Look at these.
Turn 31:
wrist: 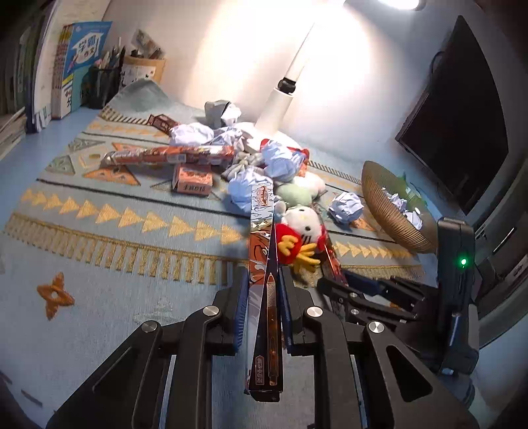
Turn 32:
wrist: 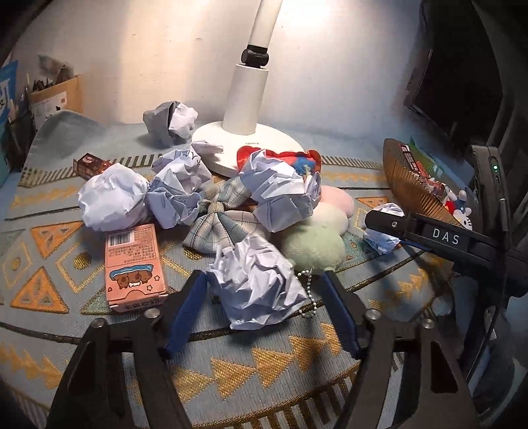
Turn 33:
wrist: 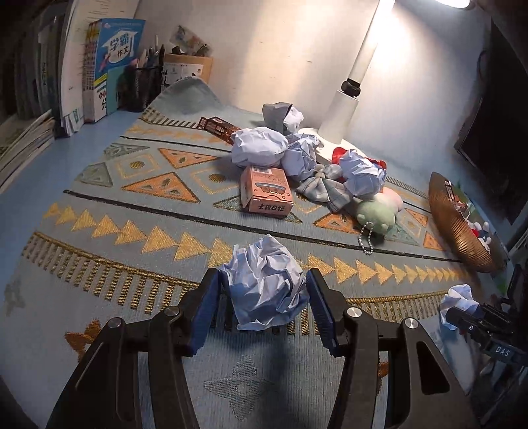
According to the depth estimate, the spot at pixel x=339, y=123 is 32.8 centimetres from the camera.
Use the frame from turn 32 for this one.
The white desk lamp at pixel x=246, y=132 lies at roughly 27.3 centimetres from the camera.
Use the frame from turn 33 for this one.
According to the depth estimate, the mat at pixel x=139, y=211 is 15.8 centimetres from the camera.
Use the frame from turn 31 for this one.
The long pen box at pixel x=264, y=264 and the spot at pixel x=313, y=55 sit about 48.5 centimetres from each other.
